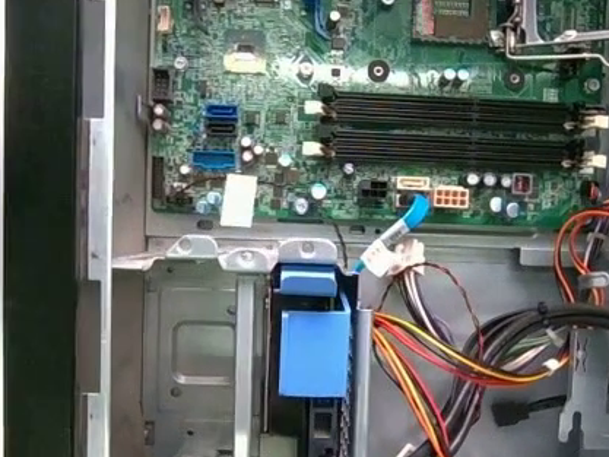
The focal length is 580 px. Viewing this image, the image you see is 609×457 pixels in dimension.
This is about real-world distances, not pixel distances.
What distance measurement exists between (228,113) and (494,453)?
0.809ft

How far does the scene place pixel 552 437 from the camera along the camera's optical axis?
33.3 centimetres

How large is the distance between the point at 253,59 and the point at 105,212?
177 millimetres

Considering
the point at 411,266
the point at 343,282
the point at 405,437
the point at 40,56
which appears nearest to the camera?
the point at 40,56

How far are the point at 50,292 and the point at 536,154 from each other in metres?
0.258

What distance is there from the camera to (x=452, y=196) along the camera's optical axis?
0.307 meters

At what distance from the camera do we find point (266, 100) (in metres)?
0.312

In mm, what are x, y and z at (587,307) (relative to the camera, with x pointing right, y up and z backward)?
(133, -37, -268)

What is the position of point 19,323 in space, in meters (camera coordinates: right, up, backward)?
(-0.076, -0.025, -0.152)

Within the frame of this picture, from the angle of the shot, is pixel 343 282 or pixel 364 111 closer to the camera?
pixel 343 282

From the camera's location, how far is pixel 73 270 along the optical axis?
0.505 feet

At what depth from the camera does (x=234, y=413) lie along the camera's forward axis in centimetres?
17.4

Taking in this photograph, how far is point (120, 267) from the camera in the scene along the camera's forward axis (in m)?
0.169

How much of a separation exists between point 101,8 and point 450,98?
0.203 metres

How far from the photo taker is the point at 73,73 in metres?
0.154

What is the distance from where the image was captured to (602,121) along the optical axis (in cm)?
30.3

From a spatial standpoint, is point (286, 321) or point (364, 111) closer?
point (286, 321)

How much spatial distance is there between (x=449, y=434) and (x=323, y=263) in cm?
13.7

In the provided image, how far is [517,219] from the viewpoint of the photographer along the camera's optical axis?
1.049 ft

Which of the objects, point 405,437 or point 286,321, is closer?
point 286,321

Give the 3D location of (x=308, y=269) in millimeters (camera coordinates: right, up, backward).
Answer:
(1, -12, -171)

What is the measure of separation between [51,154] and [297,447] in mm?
111

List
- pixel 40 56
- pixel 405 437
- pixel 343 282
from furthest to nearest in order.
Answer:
pixel 405 437 > pixel 343 282 > pixel 40 56
